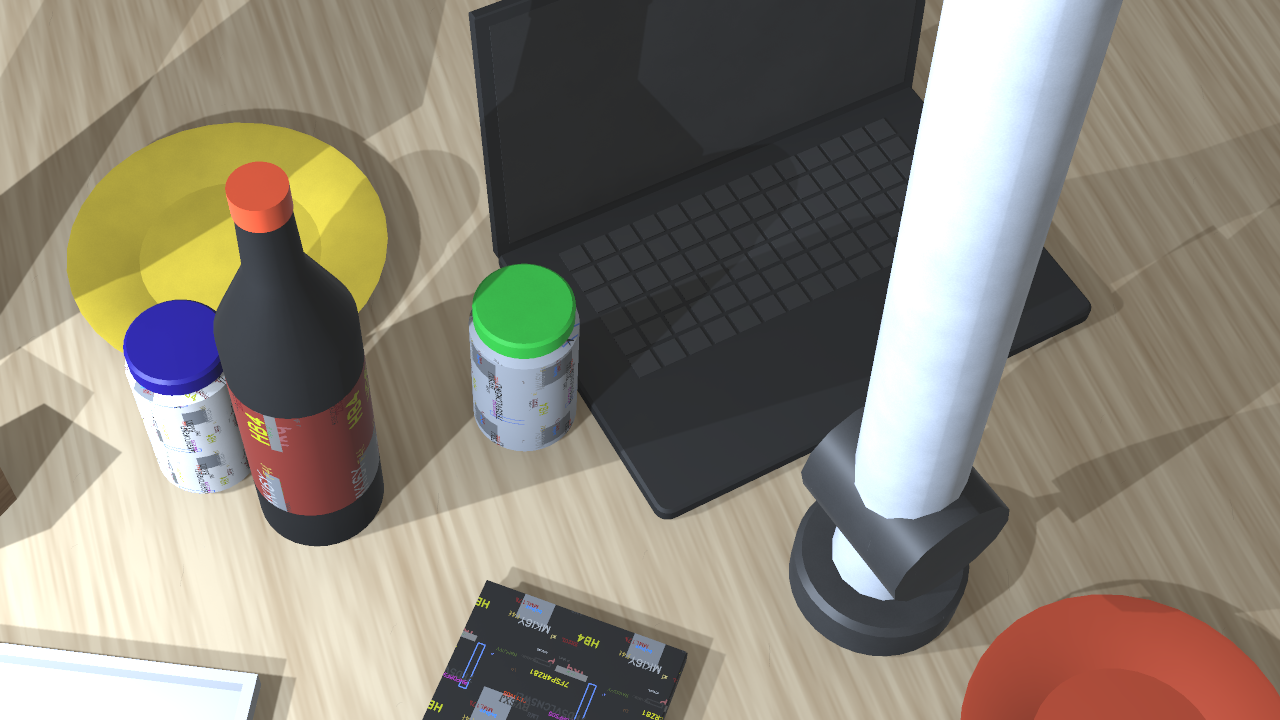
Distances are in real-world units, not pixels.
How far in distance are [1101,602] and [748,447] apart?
0.764 ft

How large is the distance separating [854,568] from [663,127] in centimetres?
33.3

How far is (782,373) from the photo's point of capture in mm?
1131

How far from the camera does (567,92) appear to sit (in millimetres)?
1092

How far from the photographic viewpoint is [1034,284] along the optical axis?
1.180 m

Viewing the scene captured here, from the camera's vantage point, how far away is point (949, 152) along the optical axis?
26.52 inches

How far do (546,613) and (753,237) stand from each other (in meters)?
0.311

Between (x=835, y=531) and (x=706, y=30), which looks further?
(x=706, y=30)

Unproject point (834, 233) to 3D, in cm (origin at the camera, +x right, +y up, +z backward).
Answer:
(13.3, 8.6, -119.4)

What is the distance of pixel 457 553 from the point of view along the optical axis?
1063mm

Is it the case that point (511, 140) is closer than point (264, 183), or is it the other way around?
point (264, 183)

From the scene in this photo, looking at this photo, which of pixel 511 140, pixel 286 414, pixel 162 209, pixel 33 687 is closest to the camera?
pixel 286 414

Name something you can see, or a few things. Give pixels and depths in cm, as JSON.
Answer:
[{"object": "jar", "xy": [524, 356], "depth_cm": 101.0}, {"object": "bottle", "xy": [296, 372], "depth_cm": 90.3}]

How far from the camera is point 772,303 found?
1.160 m

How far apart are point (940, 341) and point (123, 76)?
721 mm

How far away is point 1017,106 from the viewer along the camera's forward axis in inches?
24.95

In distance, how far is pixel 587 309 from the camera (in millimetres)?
1151

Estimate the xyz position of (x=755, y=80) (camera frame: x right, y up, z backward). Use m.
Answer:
(0.078, 0.188, -1.177)
